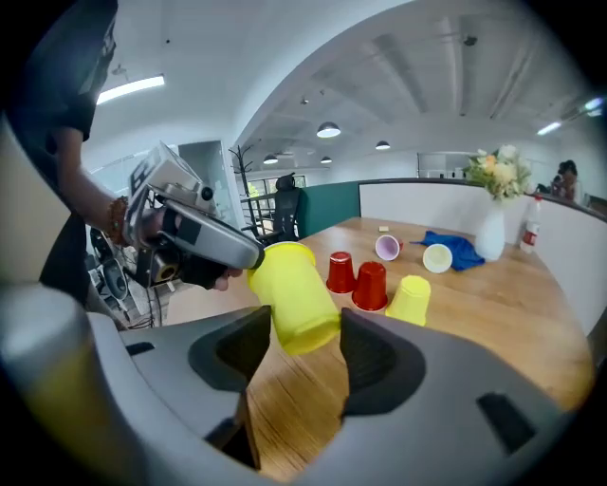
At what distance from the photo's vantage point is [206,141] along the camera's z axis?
2176 mm

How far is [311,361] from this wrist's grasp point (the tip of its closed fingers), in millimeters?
149

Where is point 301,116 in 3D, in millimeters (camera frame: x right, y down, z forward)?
(-106, -3508, 3290)

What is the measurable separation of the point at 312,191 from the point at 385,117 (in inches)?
191.05

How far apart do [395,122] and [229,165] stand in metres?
5.506

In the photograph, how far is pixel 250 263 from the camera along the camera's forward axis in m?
0.114

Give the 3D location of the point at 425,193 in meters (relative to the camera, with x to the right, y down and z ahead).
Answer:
(0.571, -0.225, 0.542)

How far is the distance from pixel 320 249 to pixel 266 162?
202.23 inches

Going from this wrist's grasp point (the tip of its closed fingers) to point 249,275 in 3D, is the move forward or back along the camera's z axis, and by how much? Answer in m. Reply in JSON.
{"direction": "forward", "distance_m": 0.020}

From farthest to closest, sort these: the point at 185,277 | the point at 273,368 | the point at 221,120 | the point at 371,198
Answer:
the point at 221,120
the point at 371,198
the point at 273,368
the point at 185,277

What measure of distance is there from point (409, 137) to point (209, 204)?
20.230 feet

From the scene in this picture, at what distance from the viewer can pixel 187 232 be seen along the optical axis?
9.8 centimetres

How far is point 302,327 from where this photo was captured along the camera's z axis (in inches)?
3.33

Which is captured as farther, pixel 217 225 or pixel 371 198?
pixel 371 198

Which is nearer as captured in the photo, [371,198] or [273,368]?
[273,368]

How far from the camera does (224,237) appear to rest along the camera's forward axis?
104 mm

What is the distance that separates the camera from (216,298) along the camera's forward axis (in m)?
0.335

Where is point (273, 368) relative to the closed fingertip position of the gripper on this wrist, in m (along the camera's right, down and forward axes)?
(-0.041, 0.142, 0.066)

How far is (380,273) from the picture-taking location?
0.760 ft

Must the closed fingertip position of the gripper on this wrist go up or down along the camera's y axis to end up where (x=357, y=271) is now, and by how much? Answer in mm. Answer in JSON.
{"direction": "down", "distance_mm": 33}

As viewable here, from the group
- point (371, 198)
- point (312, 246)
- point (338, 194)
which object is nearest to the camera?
point (312, 246)

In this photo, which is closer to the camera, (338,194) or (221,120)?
(338,194)

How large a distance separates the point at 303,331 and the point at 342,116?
5.216 metres

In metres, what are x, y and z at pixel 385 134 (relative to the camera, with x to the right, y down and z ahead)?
(2.925, -3.858, 4.079)

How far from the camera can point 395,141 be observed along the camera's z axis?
13.104 ft

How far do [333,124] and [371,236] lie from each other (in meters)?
3.044

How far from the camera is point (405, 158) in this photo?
4.193 m
